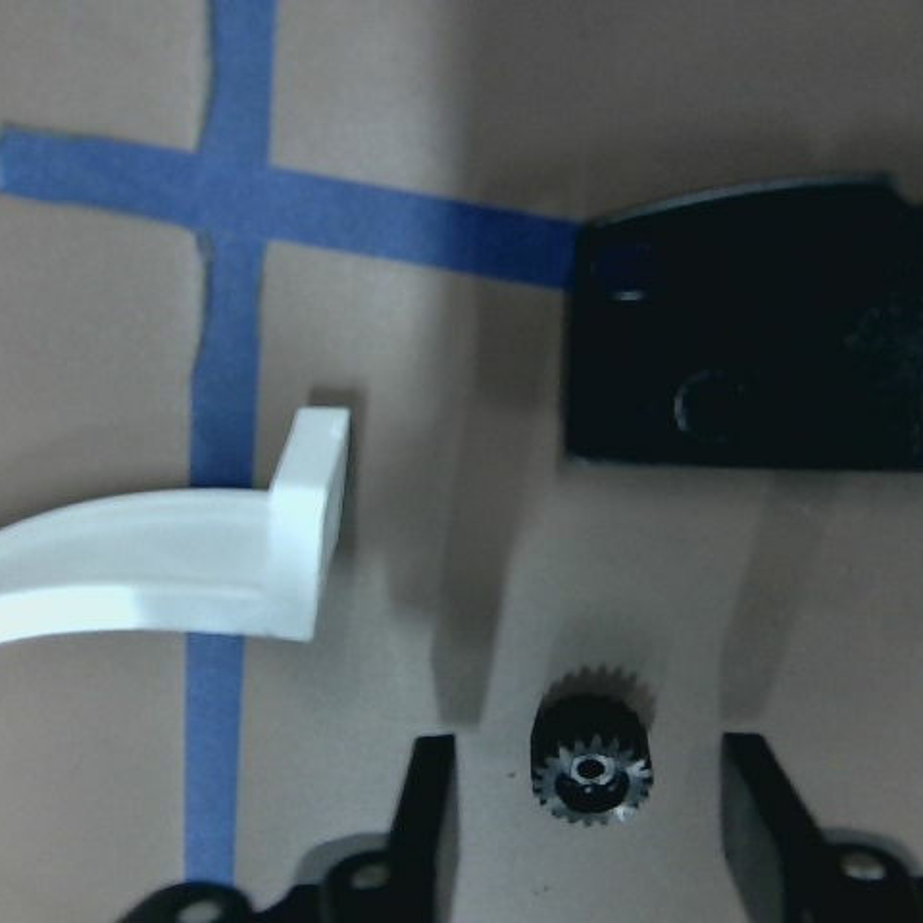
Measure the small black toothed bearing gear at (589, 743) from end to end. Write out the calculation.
True size ≈ 2.4 cm
Endpoints: (585, 694), (596, 822)
Size in the image = √((596 − 585)² + (822 − 694)²) = 128 px
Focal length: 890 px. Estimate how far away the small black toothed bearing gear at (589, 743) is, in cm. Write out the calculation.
Distance from the camera = focal length × true size ÷ size in the image = 890 × 2.4 ÷ 128 = 16.7 cm
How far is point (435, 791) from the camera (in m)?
0.14
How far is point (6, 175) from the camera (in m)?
0.13
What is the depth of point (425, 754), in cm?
14.8
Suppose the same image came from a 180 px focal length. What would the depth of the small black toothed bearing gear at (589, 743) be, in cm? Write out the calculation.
Distance from the camera = focal length × true size ÷ size in the image = 180 × 2.4 ÷ 128 = 3.4 cm
